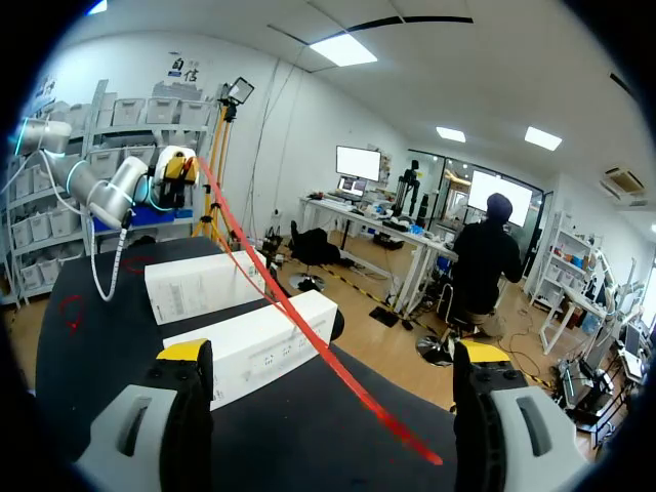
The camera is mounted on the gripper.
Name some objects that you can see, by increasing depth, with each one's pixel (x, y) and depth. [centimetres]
white box: [250, 351], 23.8 cm
white box: [183, 289], 34.7 cm
white box: [193, 113], 117.0 cm
white desk: [426, 252], 166.5 cm
black office chair: [312, 247], 193.6 cm
computer monitor: [359, 163], 237.4 cm
computer monitor: [349, 185], 257.0 cm

